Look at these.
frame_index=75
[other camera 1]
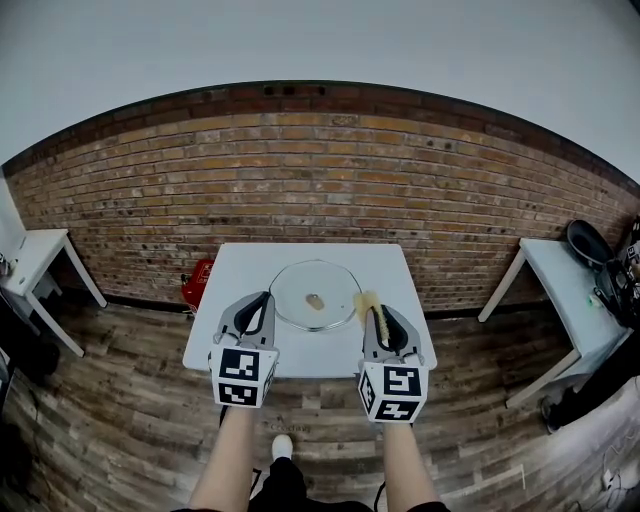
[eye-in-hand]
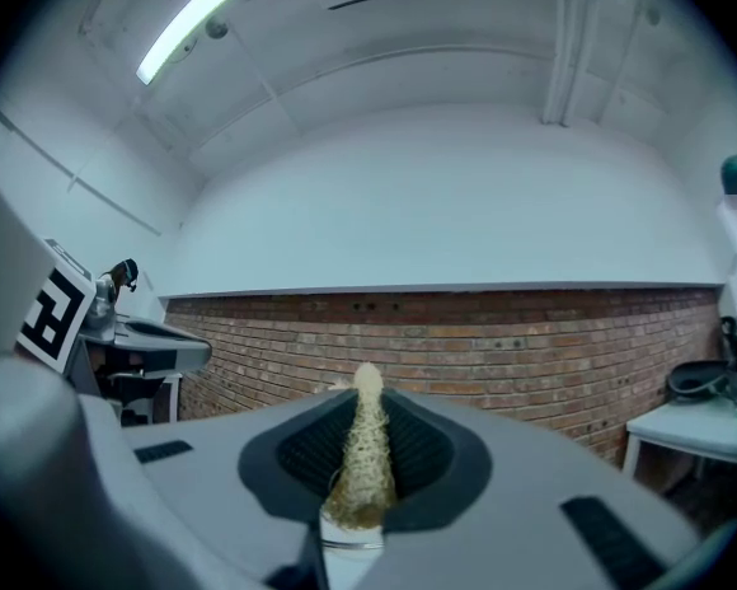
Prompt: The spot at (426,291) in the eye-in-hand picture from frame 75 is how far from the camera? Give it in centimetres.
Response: 86.2 centimetres

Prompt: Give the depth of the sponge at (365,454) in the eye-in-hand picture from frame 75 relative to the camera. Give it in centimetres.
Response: 8.6 centimetres

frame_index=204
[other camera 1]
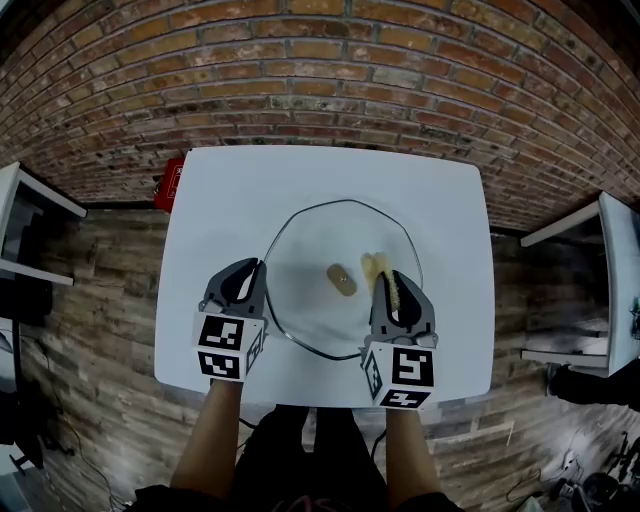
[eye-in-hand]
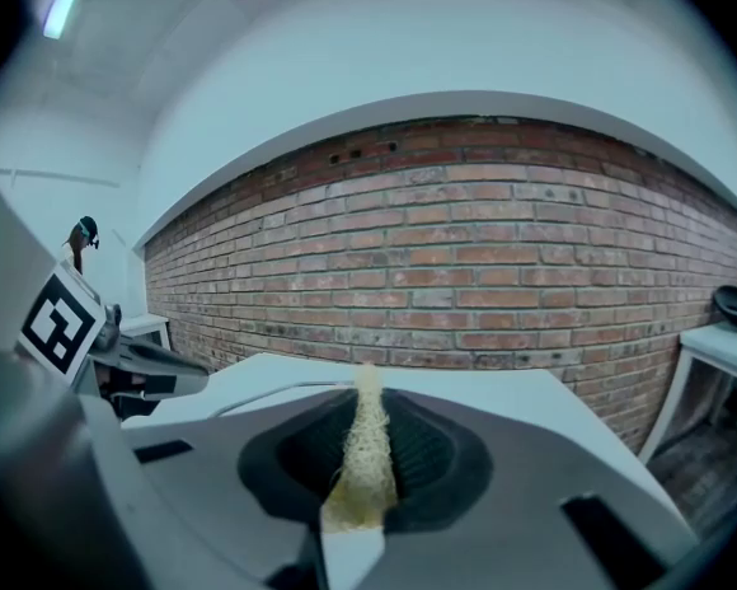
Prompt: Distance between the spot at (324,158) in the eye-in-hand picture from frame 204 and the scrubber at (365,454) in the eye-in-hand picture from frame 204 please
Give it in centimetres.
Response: 74.2 centimetres

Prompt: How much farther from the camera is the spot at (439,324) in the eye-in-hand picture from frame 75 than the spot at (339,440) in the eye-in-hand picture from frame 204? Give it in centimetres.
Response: 71.2 centimetres

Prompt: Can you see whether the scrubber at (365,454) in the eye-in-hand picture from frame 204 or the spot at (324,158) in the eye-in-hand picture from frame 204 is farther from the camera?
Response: the spot at (324,158) in the eye-in-hand picture from frame 204

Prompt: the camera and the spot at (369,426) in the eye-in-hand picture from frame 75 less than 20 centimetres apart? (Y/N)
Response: Y

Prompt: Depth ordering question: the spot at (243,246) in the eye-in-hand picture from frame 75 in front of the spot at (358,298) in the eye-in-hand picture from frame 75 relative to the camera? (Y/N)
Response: N

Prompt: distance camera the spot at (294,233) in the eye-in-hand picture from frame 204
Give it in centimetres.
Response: 62.2 centimetres

